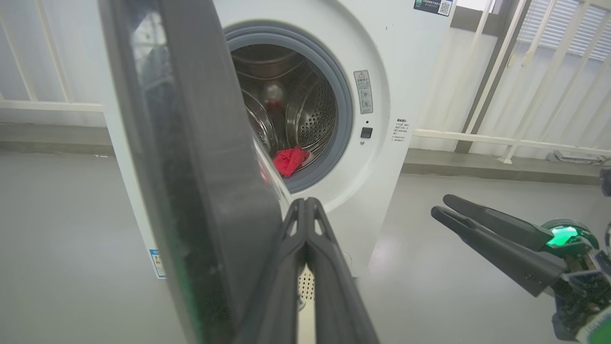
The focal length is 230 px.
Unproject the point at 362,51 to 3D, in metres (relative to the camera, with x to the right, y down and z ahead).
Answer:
(0.101, -0.204, 0.409)

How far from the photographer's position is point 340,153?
503mm

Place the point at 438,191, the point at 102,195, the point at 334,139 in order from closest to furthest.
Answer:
the point at 334,139 < the point at 102,195 < the point at 438,191

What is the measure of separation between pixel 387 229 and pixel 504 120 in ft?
4.216

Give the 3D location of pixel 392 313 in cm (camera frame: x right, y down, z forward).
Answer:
(22.7, 38.5, 60.3)

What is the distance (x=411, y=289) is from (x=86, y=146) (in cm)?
158.0

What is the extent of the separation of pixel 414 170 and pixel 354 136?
107.7 cm

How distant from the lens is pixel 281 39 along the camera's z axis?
386mm

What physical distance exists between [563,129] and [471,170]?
74.6 centimetres

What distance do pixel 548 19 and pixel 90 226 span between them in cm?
228.5

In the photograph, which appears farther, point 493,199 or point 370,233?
point 493,199

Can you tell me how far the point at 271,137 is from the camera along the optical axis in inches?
32.91

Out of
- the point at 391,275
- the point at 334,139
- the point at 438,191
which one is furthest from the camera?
the point at 438,191

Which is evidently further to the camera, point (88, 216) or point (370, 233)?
point (88, 216)

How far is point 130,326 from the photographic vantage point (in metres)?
0.518

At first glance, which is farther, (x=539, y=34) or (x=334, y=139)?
(x=539, y=34)

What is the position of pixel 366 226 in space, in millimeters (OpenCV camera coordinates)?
(153, 150, 586)

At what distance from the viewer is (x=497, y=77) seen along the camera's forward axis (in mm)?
1359

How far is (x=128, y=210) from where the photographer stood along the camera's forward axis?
0.872 meters

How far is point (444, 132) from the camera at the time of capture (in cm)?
148.6

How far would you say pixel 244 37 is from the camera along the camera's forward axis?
15.02 inches

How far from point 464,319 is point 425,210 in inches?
20.15

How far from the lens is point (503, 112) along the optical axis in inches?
57.50
